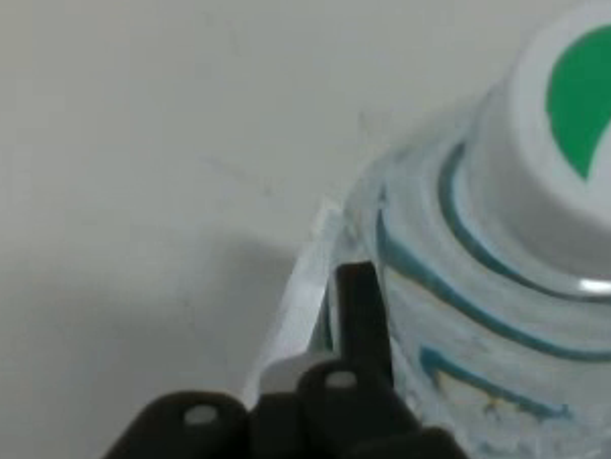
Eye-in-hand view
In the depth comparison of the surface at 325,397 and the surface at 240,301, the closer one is the surface at 325,397.
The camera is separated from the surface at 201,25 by fifty-two centimetres.
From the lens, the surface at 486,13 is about fifty-two centimetres away.
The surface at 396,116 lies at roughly fifty centimetres from the camera.
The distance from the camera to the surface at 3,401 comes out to forty-six centimetres.
